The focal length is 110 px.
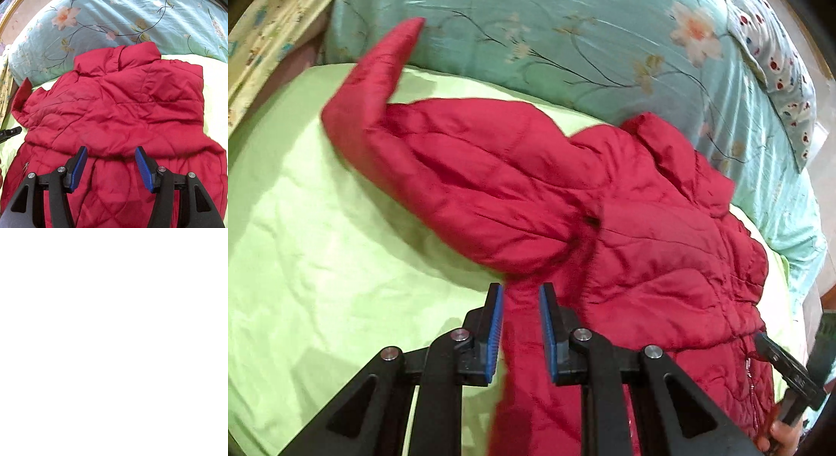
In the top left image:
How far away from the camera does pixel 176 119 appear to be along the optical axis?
0.148m

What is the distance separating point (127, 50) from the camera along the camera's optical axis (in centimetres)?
26.3

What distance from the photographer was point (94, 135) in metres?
0.168

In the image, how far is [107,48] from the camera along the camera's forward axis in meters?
0.303

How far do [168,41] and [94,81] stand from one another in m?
0.263

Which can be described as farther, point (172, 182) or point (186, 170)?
point (186, 170)

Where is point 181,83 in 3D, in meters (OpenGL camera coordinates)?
(0.109, 0.050, -0.144)

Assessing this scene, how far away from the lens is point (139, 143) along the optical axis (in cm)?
13.8

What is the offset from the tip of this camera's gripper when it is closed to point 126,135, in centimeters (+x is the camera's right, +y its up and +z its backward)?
(2.2, 1.2, -3.2)

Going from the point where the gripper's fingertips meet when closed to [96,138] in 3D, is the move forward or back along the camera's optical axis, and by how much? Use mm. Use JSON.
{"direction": "forward", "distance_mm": 37}

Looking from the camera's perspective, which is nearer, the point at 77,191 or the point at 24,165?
the point at 77,191

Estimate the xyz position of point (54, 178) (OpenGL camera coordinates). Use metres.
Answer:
(-0.042, -0.046, -0.058)

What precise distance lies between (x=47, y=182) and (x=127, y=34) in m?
0.377

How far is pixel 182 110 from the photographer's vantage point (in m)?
0.145

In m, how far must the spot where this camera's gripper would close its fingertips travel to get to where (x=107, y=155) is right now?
0.032

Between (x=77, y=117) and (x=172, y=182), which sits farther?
(x=77, y=117)

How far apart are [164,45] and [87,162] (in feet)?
1.229

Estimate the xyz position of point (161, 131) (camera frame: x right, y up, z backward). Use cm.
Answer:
(7.1, -2.6, -14.8)

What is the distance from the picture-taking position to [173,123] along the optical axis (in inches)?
5.87

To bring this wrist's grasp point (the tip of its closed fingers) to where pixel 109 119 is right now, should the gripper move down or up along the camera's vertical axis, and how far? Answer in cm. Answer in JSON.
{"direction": "up", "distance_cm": 3.5}

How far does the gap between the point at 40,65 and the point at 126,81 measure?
447mm

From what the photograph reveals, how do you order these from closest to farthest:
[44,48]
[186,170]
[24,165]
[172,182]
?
[172,182] → [186,170] → [24,165] → [44,48]

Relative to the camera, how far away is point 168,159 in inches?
4.92

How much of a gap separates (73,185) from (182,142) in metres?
0.136

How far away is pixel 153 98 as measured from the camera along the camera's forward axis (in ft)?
0.566

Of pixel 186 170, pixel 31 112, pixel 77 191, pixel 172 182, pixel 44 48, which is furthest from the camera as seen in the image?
pixel 44 48

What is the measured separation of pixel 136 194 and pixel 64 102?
0.208 m
